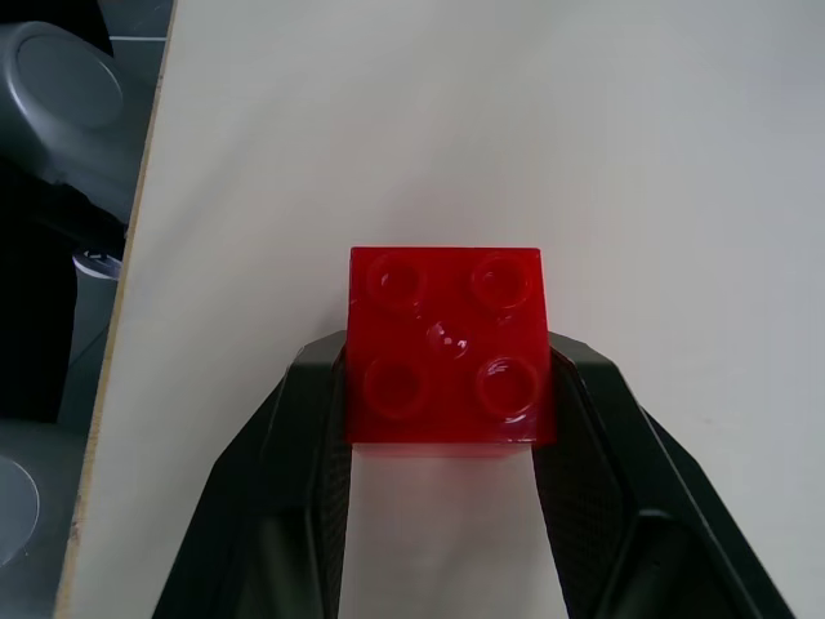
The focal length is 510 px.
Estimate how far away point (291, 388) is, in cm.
7.1
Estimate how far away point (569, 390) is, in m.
0.07
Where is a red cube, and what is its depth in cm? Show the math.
Position in the image: (447, 344)
Edges: (346, 346), (548, 346)
Size in the image = 548 − 346 = 202 px
Real size ≈ 3.1 cm
Depth = focal length × real size / size in the image = 510 × 3.1 / 202 = 7.8 cm
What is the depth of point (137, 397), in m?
0.11
